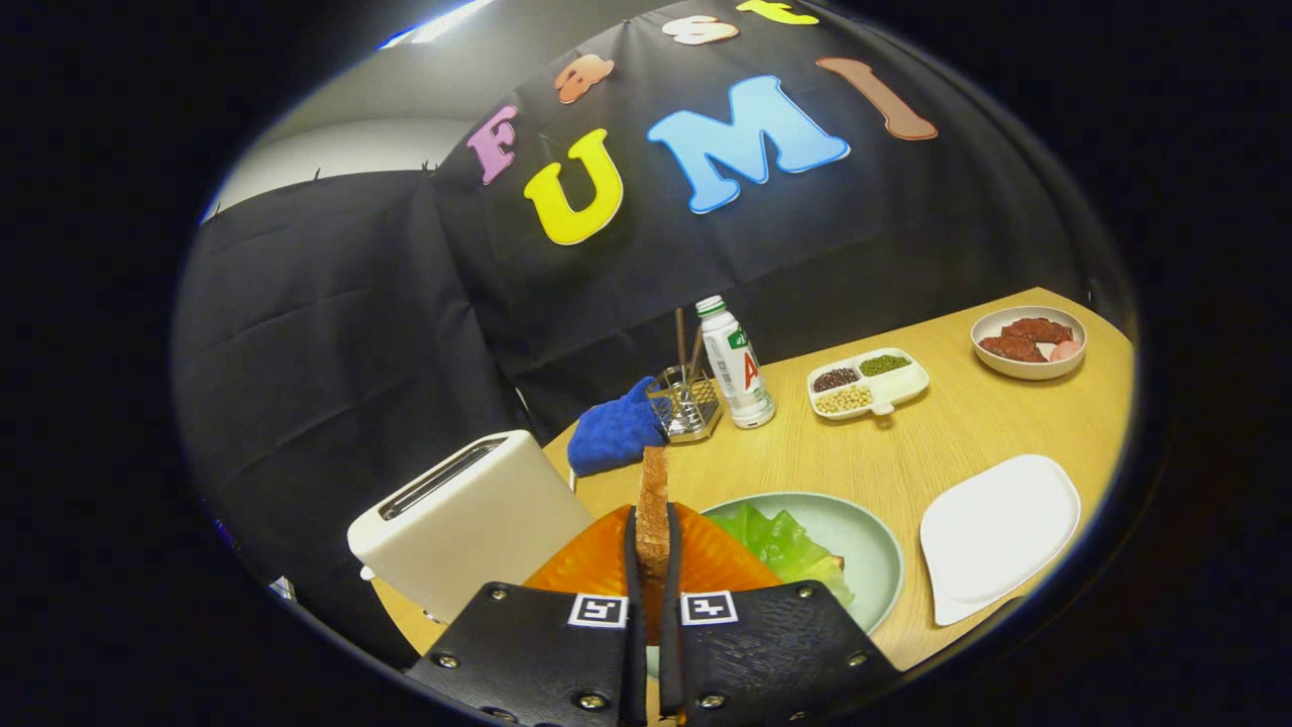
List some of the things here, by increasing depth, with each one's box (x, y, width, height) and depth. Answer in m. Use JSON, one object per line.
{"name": "green plate", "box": [647, 493, 257, 185], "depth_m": 0.151}
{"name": "white toaster", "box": [347, 430, 247, 192], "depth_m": 0.224}
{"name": "white divided tray", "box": [806, 347, 124, 73], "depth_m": 0.347}
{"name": "white bottle", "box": [696, 296, 79, 132], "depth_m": 0.420}
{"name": "blue towel", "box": [567, 377, 99, 100], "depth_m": 0.483}
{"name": "metal utensil holder", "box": [647, 366, 75, 77], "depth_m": 0.485}
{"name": "colorful foam letter", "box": [524, 128, 100, 117], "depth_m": 0.752}

